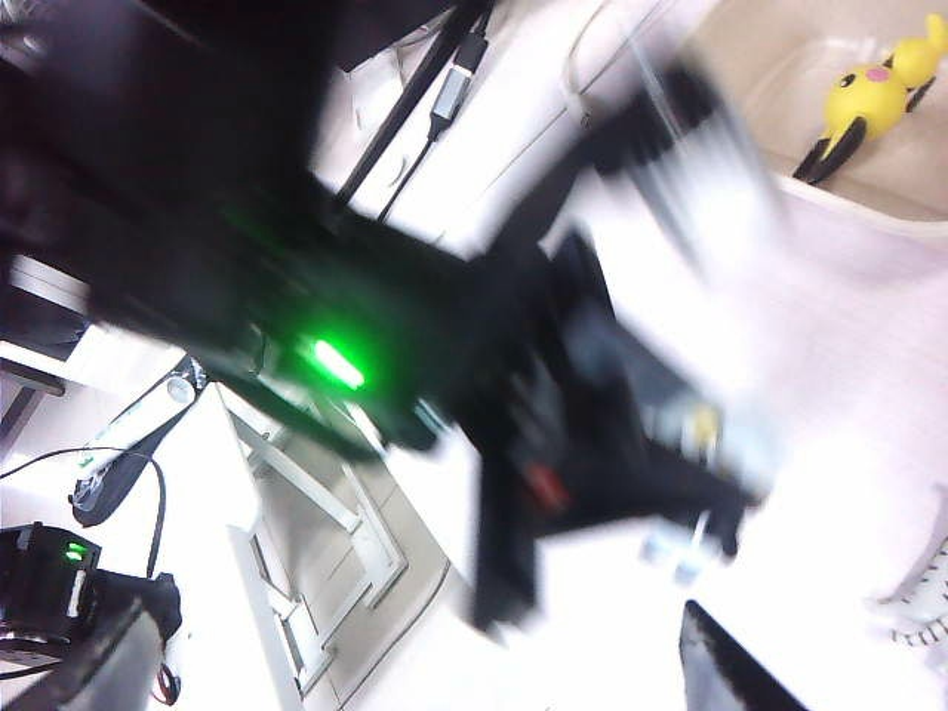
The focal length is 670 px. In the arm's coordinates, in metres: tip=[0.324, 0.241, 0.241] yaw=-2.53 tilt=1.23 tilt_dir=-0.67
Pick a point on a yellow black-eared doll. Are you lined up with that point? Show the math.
Yellow black-eared doll: pixel (861, 101)
Going straight down, the gripper lands: below the image
Gap right in the image ≈ 0.078 m
Gap up in the image ≈ 0.224 m
Image right, in the arm's axes = (cos(yaw), sin(yaw)) = (cos(-2.53), sin(-2.53)) = (-0.819, -0.574)
Image up, in the arm's axes = (-sin(yaw), cos(yaw)) = (0.574, -0.819)
Move = gap right * image right + gap up * image up = 0.078 * (-0.819, -0.574) + 0.224 * (0.574, -0.819) = (0.065, -0.228) m
Target = tip + move = (0.324, 0.241) + (0.065, -0.228) = (0.389, 0.013) m
Distance to move = sqrt(0.065^2 + (-0.228)^2) = 0.237 m
Lined up (within 0.02 m)? 0.237 >= 0.02, so no
